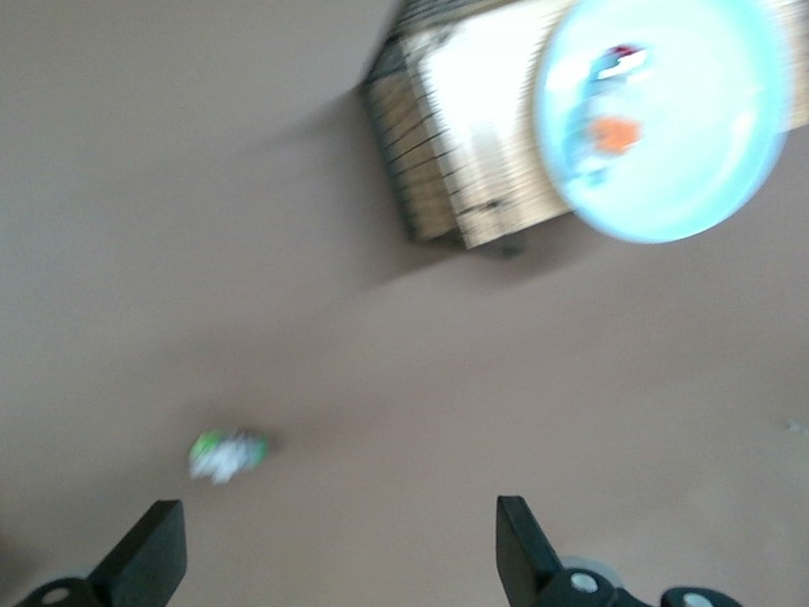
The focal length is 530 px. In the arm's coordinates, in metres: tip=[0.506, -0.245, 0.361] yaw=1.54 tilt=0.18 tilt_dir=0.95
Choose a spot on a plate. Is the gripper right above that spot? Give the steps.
Plate: at (686, 168)
Where the gripper would land: (308, 304)
Gap right in the image ≈ 0.292 m
Gap up in the image ≈ 0.119 m
Image right, in the arm's axes = (cos(yaw), sin(yaw)) = (cos(1.54), sin(1.54)) = (0.031, 1.000)
Image up, in the arm's axes = (-sin(yaw), cos(yaw)) = (-1.000, 0.031)
Move = gap right × image right + gap up × image up = 0.292 × (0.031, 1.000) + 0.119 × (-1.000, 0.031) = (-0.110, 0.296) m
Target = tip + move = (0.506, -0.245) + (-0.110, 0.296) = (0.396, 0.051) m
Length of the move = √((-0.110)² + 0.296²) = 0.316 m
Lined up (within 0.02 m)? 0.316 ≥ 0.02, so no
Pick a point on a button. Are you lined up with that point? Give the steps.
Button: at (614, 107)
Where the gripper would land: (308, 304)
Gap right in the image ≈ 0.225 m
Gap up in the image ≈ 0.163 m
Image right, in the arm's axes = (cos(yaw), sin(yaw)) = (cos(1.54), sin(1.54)) = (0.031, 1.000)
Image up, in the arm's axes = (-sin(yaw), cos(yaw)) = (-1.000, 0.031)
Move = gap right × image right + gap up × image up = 0.225 × (0.031, 1.000) + 0.163 × (-1.000, 0.031) = (-0.156, 0.230) m
Target = tip + move = (0.506, -0.245) + (-0.156, 0.230) = (0.350, -0.015) m
Length of the move = √((-0.156)² + 0.230²) = 0.278 m
Lined up (within 0.02 m)? 0.278 ≥ 0.02, so no
